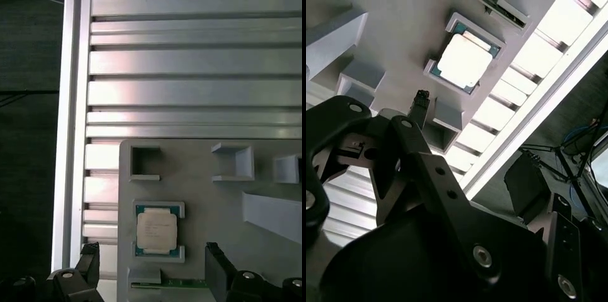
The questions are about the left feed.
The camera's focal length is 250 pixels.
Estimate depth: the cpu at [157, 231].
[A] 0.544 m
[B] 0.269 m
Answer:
B
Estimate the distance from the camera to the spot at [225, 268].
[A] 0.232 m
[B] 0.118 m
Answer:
B
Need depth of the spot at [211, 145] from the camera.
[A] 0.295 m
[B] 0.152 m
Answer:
A
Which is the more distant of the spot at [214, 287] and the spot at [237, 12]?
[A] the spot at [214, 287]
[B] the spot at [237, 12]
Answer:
B
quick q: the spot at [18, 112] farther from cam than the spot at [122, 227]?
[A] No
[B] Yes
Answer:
B
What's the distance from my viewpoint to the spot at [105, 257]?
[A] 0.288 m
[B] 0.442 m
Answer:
A
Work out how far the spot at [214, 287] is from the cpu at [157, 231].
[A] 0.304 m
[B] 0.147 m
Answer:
B
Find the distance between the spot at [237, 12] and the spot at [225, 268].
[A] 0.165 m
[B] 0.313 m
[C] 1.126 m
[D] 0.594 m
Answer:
B
